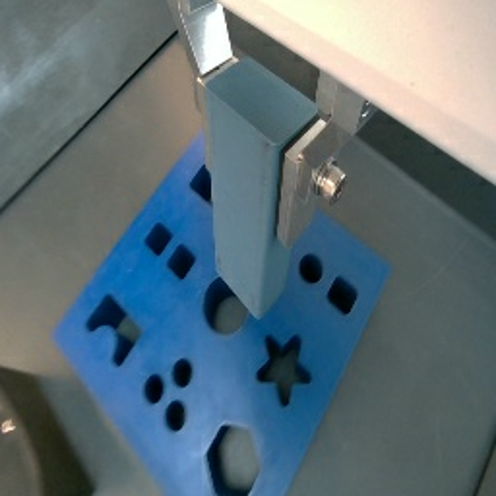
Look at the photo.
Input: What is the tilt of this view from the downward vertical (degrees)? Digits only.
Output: 25
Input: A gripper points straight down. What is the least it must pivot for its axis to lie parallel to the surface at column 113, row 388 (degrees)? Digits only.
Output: 90
